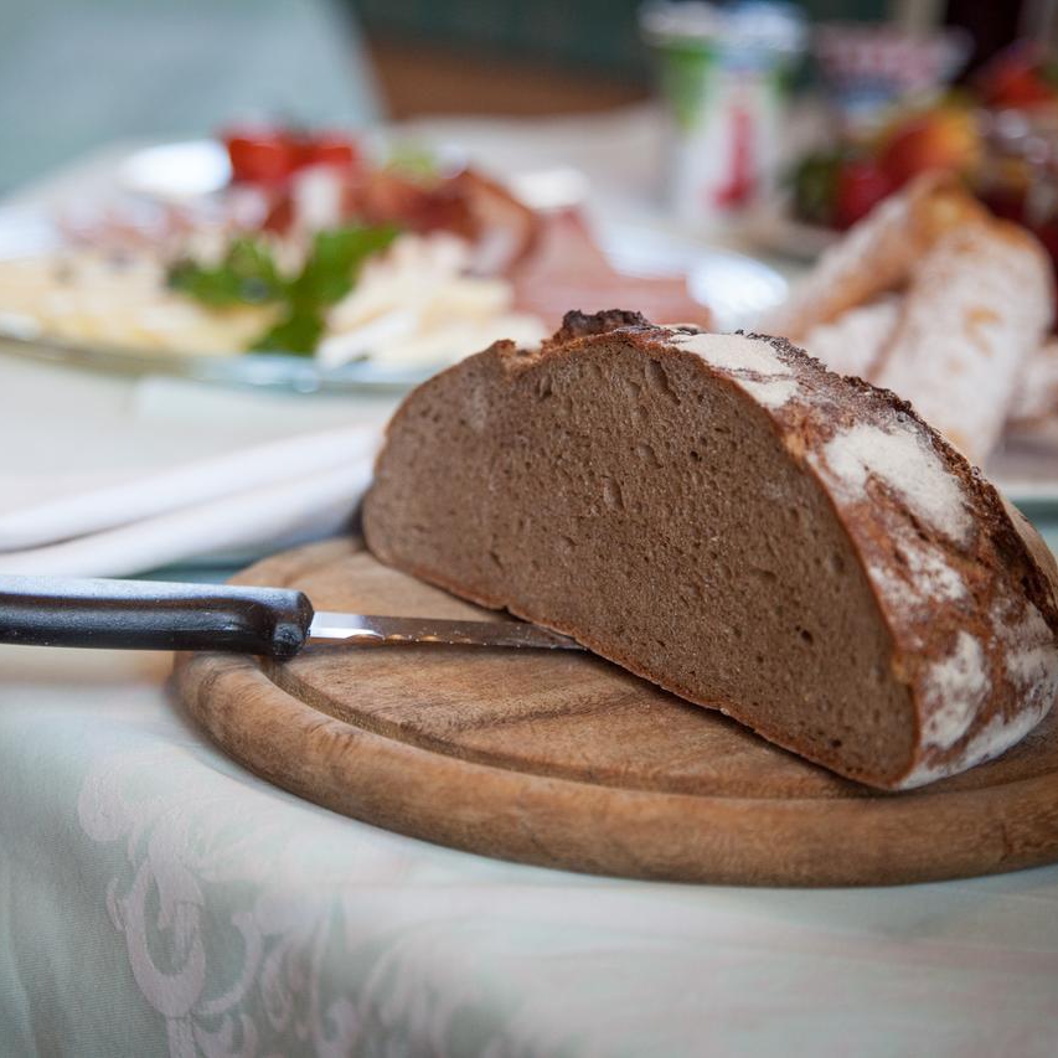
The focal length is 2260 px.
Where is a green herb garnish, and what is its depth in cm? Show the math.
Position in the image: (288, 294)
Endpoints: (171, 288), (396, 237)
Apparent size = √((396 − 171)² + (288 − 237)²) = 231 px
Physical size ≈ 9.2 cm
Distance = focal length × physical size / apparent size = 2260 × 9.2 / 231 = 90.0 cm
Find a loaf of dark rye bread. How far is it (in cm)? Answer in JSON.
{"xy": [736, 537], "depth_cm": 54.6}
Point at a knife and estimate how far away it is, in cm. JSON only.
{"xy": [129, 615], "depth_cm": 54.3}
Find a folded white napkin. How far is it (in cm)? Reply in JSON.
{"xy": [127, 510], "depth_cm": 64.9}
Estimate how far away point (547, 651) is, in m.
0.581
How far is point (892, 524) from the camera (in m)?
0.520
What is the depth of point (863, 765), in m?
0.513
